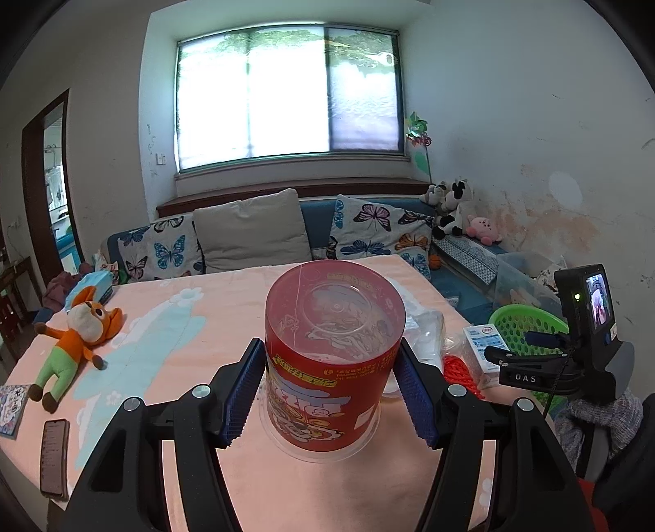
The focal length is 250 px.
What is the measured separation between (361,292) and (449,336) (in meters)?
0.388

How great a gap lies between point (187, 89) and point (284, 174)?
127.9 centimetres

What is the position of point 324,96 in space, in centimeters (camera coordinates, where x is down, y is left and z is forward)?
(-156.1, 2.7, 175.6)

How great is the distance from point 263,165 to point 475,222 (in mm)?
1606

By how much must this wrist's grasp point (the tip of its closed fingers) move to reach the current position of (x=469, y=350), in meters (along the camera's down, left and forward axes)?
(0.077, -0.219, 0.204)

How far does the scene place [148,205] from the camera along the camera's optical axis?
1332 millimetres

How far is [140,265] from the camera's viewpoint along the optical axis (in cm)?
114.2

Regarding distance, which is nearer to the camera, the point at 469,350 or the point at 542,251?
the point at 469,350

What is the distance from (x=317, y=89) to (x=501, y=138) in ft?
5.061

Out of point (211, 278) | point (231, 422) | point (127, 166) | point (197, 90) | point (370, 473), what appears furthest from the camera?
point (197, 90)

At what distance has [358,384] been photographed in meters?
0.084

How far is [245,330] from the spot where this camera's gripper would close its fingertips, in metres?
0.366

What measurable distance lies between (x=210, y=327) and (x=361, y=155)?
1.951 m

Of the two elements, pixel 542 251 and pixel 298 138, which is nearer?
pixel 542 251

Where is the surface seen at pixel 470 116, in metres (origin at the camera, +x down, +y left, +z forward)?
(-0.990, -0.878, 1.120)

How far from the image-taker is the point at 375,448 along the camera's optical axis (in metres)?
0.241

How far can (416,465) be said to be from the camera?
212mm

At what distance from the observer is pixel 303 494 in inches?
7.47

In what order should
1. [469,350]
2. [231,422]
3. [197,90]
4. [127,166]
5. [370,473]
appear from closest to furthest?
[231,422] → [370,473] → [469,350] → [127,166] → [197,90]

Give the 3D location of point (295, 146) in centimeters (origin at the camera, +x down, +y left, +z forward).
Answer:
(-111.6, 27.0, 192.5)

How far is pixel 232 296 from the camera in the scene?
0.571m

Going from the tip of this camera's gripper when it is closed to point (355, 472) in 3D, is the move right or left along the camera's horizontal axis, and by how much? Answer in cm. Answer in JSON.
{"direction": "right", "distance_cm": 3.1}

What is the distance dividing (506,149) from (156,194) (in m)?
2.223

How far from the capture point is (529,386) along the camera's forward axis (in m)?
0.152

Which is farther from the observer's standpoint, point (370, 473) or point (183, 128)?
point (183, 128)

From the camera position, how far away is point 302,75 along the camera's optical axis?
164.1cm

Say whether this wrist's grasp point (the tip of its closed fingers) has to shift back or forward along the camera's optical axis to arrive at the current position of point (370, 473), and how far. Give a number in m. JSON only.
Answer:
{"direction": "forward", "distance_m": 0.080}
